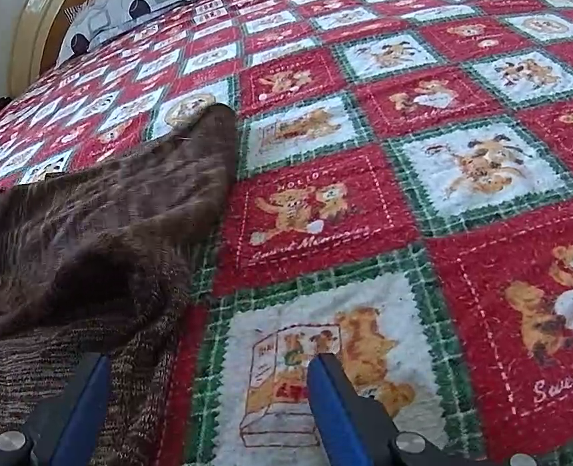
Query: Please tell me the depth of the spot at (377,311) as seen from the camera. Round it. Tell me briefly.
Result: Around 6 in.
Query: Can you measure the spot at (269,373) to the bed seen at (504,169)? Round it. Tell me briefly.
Result: It comes to 6 in.
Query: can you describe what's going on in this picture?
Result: a brown knit garment lies crumpled on a bed covered with a red, white and green patchwork-style spread printed with teddy bears. the tips of a dark gripper show at the bottom edge, and something white with a dark pattern sits at the far end of the bed.
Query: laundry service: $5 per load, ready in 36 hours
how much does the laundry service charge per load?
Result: $5 per load
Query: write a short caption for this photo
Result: a brown knit garment rests on a festive teddy bear bedspread.
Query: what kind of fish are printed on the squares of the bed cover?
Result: they're teddy bears, not fish
Query: how far the spot at (377,311) from the spot at (366,381)
Round it. Tell me briefly.
Result: approx 1 in
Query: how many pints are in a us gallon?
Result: 8 pints
Query: distance camera the bed seen at (504,169)
Round it. Tell me briefly.
Result: Roughly 7 in from the viewpoint.
